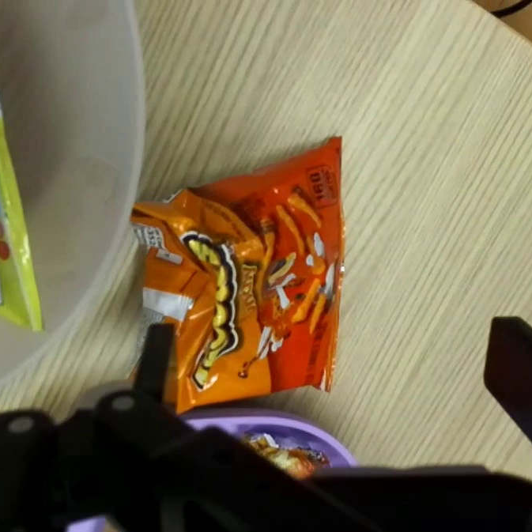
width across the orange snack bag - 8.6 centimetres
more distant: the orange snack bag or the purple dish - The purple dish
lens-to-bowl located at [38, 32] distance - 22.4 centimetres
